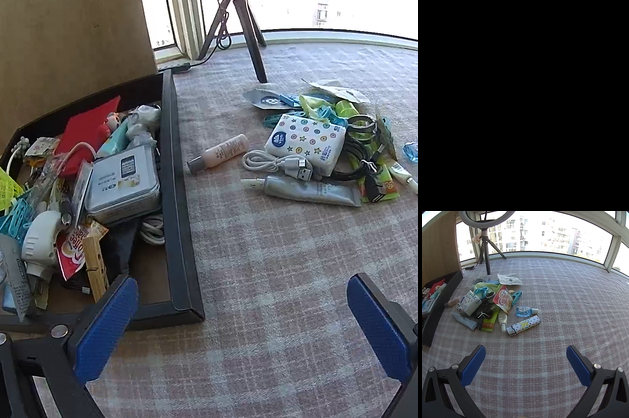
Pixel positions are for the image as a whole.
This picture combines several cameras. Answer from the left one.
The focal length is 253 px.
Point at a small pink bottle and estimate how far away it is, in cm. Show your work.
Pixel: (220, 153)
Endpoints: (187, 168), (248, 140)
Size in the image = sqrt((248 - 187)**2 + (168 - 140)**2) = 67 px
Physical size ~ 7.3 cm
Distance from the camera = focal length * physical size / size in the image = 253 * 7.3 / 67 = 27.6 cm
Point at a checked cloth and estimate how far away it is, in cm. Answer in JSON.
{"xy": [288, 252], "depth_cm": 21.6}
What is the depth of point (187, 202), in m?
0.252
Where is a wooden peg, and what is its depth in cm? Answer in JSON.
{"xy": [97, 264], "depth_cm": 16.2}
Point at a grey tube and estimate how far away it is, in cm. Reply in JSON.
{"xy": [313, 190], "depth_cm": 24.1}
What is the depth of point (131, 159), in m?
0.218
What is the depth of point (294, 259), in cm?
21.2
